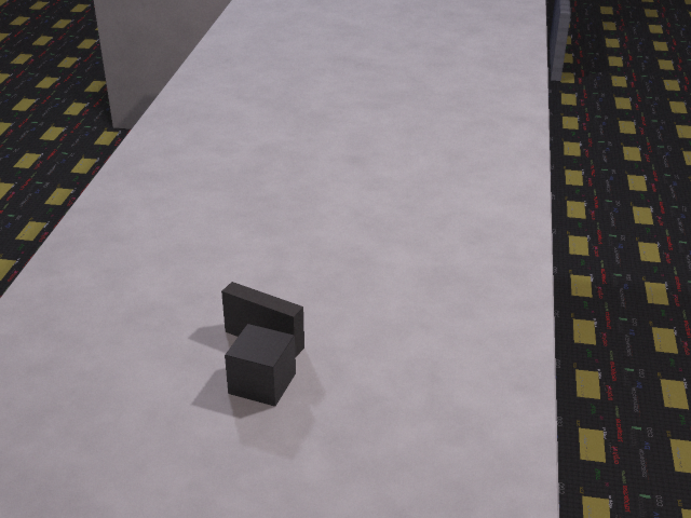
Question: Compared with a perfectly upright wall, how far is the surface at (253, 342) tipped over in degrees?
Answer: roughly 90°

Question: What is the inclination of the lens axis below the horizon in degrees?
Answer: roughly 35°

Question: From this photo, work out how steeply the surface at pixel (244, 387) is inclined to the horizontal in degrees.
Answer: roughly 90°

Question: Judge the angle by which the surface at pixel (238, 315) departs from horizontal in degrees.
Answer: roughly 90°

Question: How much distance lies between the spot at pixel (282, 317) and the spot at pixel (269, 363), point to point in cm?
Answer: roughly 8.0 cm

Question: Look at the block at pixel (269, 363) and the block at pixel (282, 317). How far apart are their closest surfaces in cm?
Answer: roughly 2.4 cm

